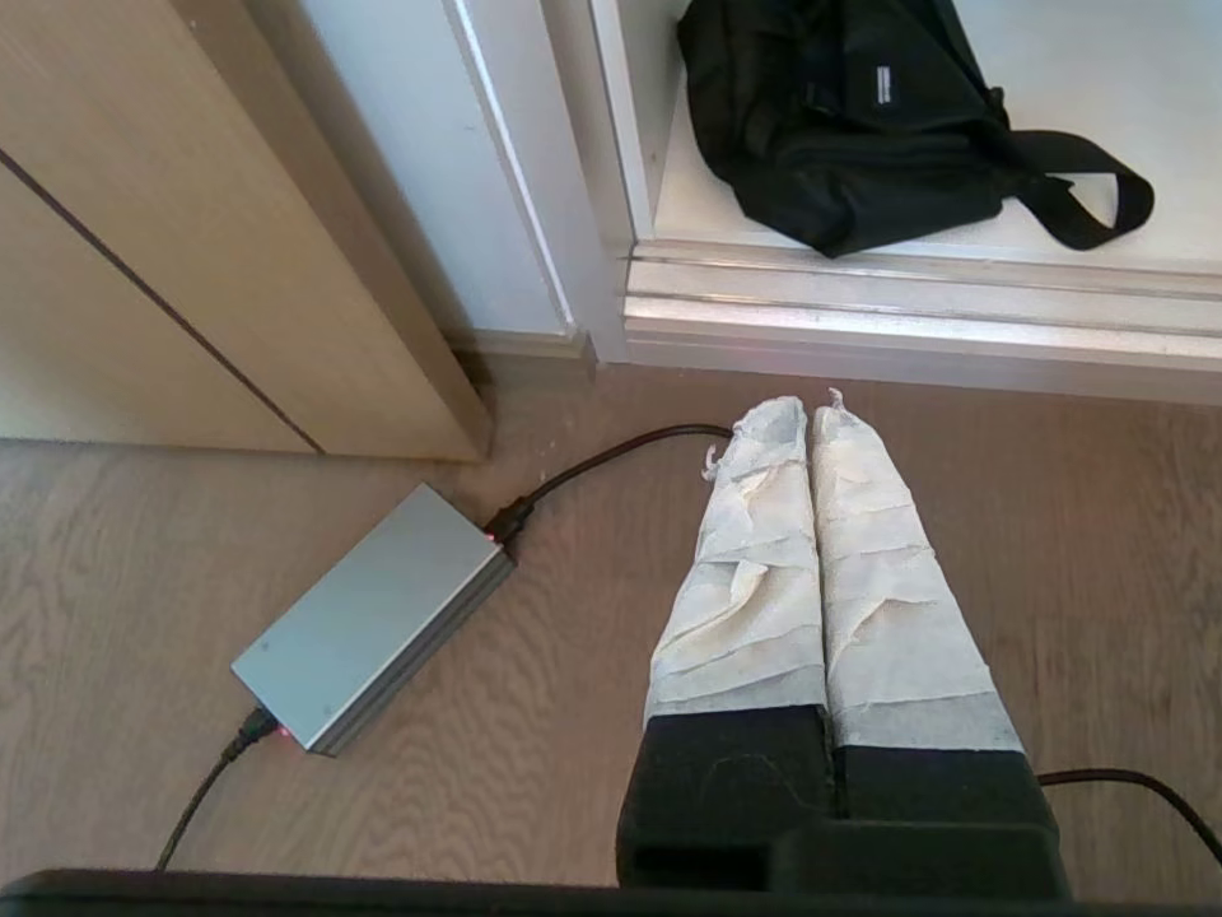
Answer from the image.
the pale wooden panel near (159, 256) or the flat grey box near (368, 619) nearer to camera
pale wooden panel
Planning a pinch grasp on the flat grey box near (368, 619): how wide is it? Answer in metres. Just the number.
0.113
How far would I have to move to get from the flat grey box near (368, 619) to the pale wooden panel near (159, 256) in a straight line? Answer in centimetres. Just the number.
31.7
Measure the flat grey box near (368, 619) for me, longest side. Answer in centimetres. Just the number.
21.7
